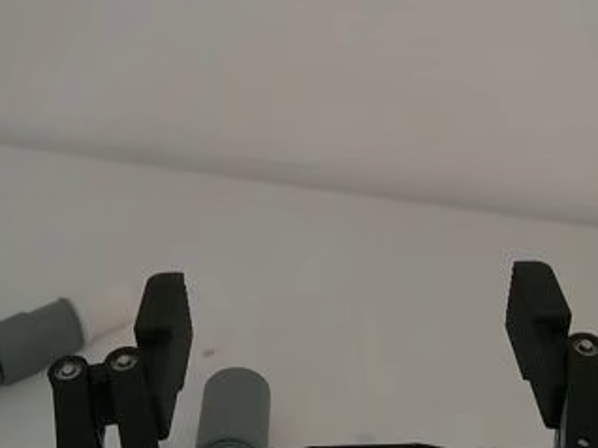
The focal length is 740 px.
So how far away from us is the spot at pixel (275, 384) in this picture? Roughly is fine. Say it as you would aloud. thirty-five centimetres
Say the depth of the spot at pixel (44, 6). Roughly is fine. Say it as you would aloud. forty-nine centimetres
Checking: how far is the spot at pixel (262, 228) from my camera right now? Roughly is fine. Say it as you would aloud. forty-six centimetres
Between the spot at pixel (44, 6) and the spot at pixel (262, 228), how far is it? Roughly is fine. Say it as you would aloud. twenty-one centimetres
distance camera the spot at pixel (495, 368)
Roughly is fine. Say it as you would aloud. thirty-six centimetres
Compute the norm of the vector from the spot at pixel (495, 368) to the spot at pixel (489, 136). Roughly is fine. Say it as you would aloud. sixteen centimetres
